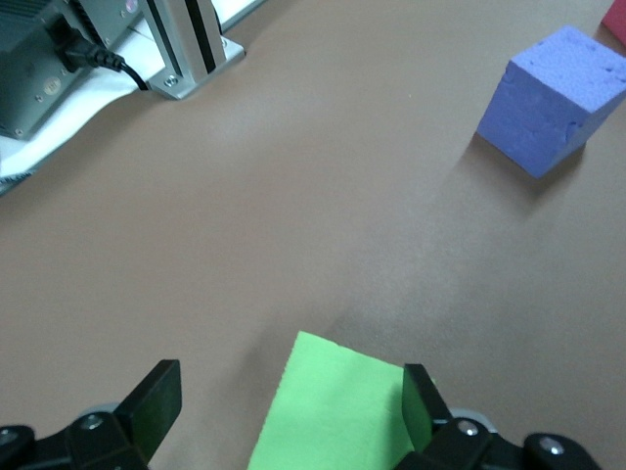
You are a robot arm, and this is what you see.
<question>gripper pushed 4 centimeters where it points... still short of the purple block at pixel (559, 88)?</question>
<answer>Yes.</answer>
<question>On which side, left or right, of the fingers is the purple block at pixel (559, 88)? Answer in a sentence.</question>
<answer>The purple block at pixel (559, 88) lies to the gripper's right.</answer>
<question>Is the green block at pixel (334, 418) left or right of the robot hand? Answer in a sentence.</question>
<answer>Relative to my fingers, the green block at pixel (334, 418) is on my right.</answer>
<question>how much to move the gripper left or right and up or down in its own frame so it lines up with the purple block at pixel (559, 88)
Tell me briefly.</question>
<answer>You'd move 15.8 centimeters to the right and 14.7 centimeters up.</answer>
